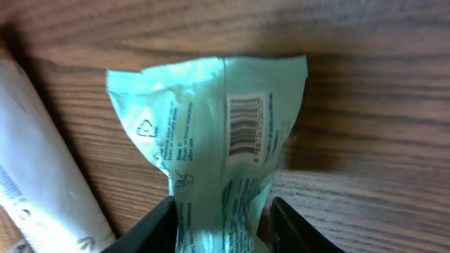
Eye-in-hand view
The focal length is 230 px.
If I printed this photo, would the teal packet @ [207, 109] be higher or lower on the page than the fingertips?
In the photo, the teal packet @ [207, 109] appears higher than the fingertips.

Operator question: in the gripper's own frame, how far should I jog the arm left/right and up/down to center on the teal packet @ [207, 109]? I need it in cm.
Move 0.6cm left and 4.2cm up.

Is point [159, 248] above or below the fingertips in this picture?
In the picture, point [159, 248] is below the fingertips.

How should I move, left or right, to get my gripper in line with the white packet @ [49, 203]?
Left, that's it.

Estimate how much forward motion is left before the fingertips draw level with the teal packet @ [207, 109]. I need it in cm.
About 0.7cm along the axis.

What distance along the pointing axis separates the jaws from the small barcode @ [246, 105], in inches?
About 0.3in.

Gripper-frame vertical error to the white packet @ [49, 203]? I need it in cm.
Go 2.5cm down.

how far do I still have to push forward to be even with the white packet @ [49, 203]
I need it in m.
Around 0.028m forward.

